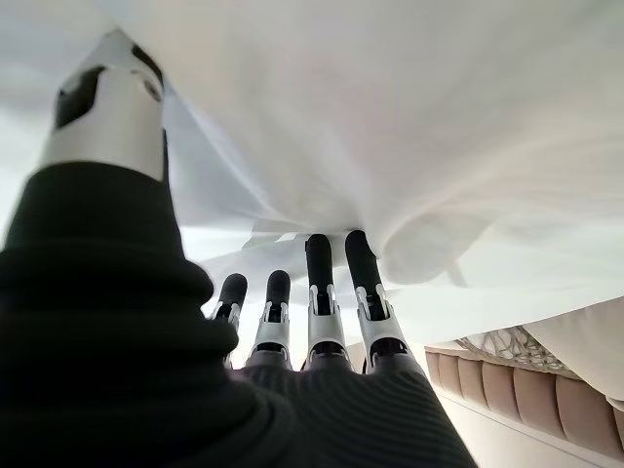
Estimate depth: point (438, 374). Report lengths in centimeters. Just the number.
151.4
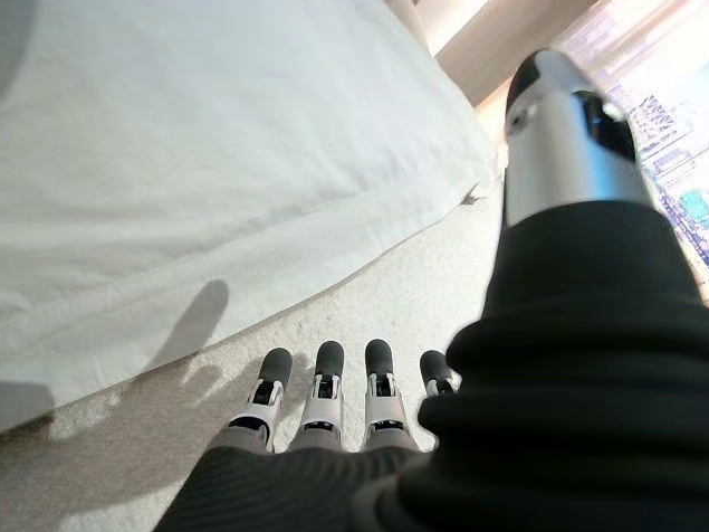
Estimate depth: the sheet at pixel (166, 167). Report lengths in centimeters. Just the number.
16.6
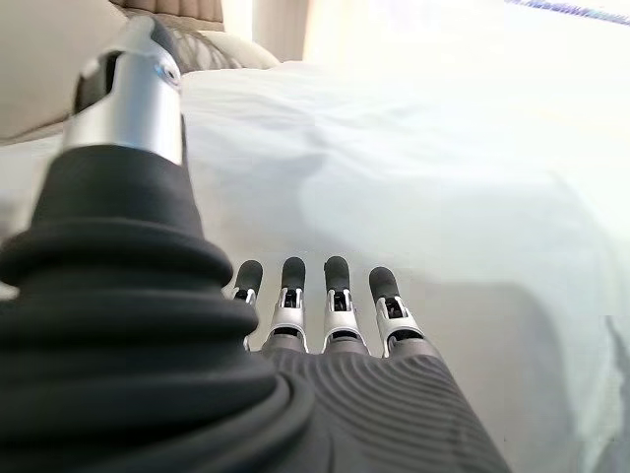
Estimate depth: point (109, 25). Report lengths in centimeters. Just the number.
78.7
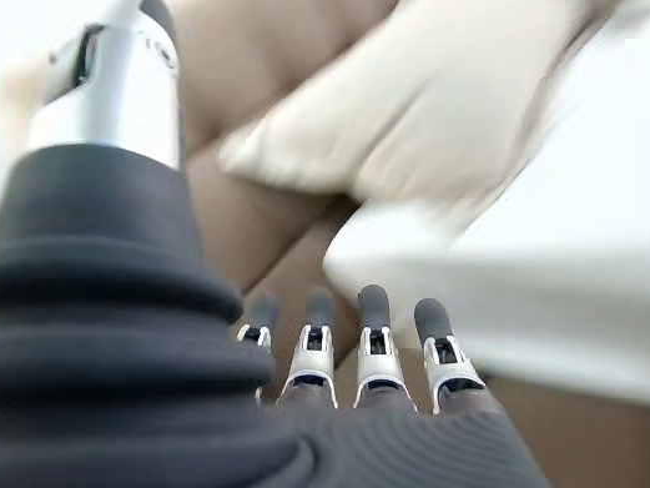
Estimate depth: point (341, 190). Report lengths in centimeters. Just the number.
65.0
